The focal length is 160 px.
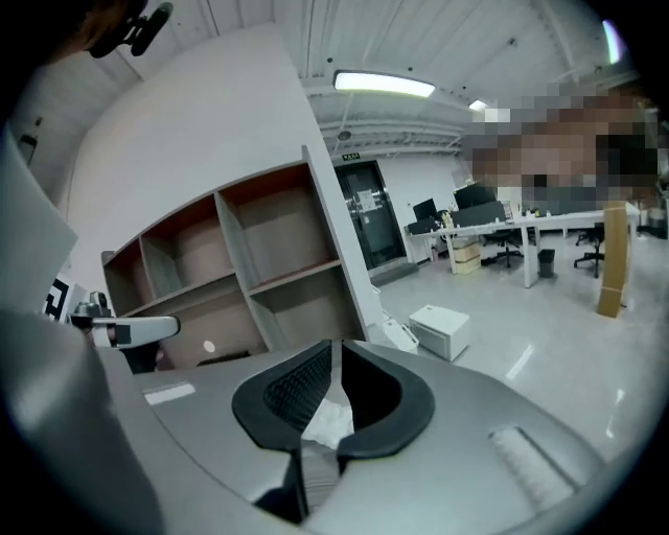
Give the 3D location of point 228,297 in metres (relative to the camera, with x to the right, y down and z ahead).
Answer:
(-0.357, 0.108, 0.462)

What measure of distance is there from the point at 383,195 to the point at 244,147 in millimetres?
3352

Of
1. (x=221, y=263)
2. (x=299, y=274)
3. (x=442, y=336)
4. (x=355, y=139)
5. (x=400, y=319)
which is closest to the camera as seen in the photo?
(x=299, y=274)

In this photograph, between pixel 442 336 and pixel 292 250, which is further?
pixel 442 336

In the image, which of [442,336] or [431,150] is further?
[431,150]

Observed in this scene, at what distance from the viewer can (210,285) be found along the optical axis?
1.439 feet

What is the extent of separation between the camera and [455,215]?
1.865 m

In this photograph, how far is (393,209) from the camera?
127.97 inches

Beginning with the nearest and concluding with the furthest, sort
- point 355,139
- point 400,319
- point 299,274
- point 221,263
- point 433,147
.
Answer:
1. point 299,274
2. point 221,263
3. point 400,319
4. point 355,139
5. point 433,147

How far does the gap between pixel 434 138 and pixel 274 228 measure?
4296 millimetres

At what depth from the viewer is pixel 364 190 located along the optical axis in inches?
127.12

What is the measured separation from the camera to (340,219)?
51.0 centimetres

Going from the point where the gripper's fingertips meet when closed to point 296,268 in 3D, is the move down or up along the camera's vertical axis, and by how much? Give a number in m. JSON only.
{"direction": "up", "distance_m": 0.043}

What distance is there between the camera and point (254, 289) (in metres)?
0.355

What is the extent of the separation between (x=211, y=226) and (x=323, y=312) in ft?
1.572

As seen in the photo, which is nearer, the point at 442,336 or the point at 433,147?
the point at 442,336

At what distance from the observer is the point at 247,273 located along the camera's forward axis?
38.8cm

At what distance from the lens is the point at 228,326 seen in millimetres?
468

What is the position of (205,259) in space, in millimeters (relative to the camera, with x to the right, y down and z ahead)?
(-438, -18, 442)

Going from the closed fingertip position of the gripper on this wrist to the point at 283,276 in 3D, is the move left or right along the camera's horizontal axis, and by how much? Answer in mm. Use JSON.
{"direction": "left", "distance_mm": 138}

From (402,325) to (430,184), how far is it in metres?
3.681

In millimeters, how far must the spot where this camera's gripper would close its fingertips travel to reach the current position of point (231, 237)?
374

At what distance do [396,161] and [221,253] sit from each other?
4.016 metres

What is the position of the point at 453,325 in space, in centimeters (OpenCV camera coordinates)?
(81.1, 41.8, 90.1)

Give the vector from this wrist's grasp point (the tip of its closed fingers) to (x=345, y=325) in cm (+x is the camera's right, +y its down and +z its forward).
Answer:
(4.2, 15.9, 42.4)

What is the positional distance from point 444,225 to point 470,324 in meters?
1.730

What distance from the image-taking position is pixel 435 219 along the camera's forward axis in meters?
2.354
